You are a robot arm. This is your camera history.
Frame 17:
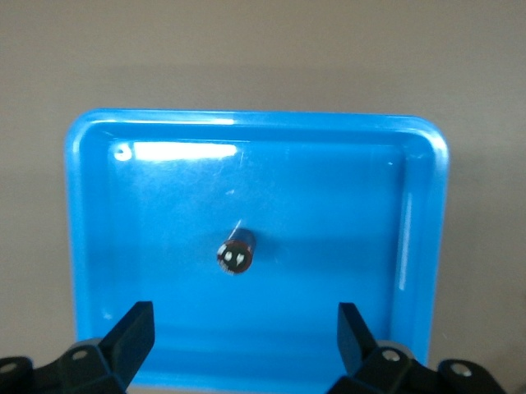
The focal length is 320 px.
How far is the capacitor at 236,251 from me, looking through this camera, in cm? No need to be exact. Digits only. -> 27
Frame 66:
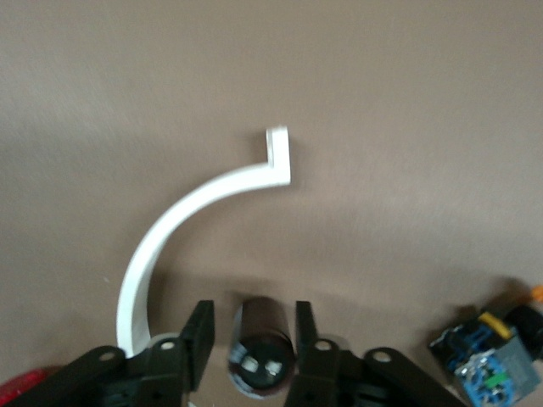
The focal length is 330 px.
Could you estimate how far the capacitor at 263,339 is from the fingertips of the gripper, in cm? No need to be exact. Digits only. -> 3
